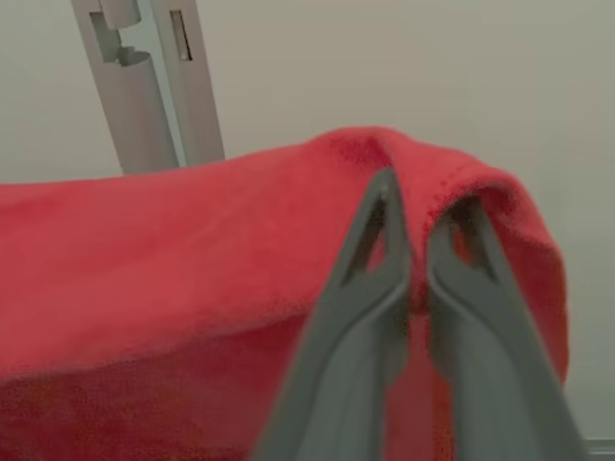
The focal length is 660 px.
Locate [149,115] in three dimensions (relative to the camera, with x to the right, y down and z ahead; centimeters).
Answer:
(-11.1, -8.2, 47.8)

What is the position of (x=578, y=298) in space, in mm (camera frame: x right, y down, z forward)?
(219, 56, 525)

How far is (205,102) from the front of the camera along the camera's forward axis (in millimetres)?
466

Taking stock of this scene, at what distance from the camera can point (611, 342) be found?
1.790 feet

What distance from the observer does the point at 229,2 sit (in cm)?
42.2

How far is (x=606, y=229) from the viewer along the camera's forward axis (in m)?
0.484

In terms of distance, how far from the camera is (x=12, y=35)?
453 millimetres

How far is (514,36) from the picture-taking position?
408mm

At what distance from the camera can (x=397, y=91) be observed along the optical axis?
0.441 metres

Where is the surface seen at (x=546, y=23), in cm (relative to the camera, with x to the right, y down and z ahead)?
(15.4, -13.3, 40.0)

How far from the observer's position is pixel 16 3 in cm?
43.9

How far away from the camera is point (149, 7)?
1.417ft
